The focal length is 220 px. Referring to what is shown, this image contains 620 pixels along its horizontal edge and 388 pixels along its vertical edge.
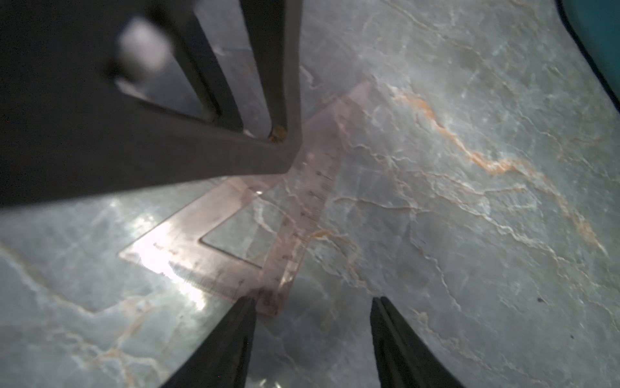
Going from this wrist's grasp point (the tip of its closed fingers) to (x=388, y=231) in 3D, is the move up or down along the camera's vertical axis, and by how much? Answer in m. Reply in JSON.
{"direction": "up", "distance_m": 0.030}

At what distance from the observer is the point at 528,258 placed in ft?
0.43

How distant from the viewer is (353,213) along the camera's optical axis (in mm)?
110

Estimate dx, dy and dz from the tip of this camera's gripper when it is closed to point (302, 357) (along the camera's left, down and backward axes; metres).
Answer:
(0.004, 0.021, -0.005)

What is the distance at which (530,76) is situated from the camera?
142 millimetres

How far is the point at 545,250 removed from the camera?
13.5 cm

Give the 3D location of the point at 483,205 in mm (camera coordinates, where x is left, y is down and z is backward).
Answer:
(-101, 8, -127)

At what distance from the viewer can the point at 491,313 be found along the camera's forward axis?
123mm

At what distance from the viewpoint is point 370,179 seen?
11.3 centimetres

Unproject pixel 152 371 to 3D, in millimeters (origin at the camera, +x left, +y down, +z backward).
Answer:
(64, 69, -88)

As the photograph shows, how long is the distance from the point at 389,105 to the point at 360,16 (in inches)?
1.88

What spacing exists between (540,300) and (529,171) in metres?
0.07

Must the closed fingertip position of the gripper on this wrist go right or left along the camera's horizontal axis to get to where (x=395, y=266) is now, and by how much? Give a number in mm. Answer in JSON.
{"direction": "right", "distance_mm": 43}

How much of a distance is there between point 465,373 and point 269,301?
0.11 m

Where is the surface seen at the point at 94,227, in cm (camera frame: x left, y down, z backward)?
(8.7, 1.4, -8.7)

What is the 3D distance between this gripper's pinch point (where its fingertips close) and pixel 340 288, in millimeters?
19

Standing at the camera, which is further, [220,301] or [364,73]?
[364,73]

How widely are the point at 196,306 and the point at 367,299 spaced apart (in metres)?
0.08

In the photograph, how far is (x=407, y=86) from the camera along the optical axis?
12.2 cm

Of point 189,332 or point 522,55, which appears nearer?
point 189,332

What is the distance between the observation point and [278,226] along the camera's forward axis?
102 millimetres

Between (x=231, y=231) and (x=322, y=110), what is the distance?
0.228 ft

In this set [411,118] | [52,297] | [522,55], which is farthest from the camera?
[522,55]

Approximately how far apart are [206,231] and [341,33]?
0.12m

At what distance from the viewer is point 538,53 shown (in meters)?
0.14

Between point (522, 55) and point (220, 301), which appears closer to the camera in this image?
point (220, 301)

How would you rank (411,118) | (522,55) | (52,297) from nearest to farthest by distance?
(52,297) → (411,118) → (522,55)
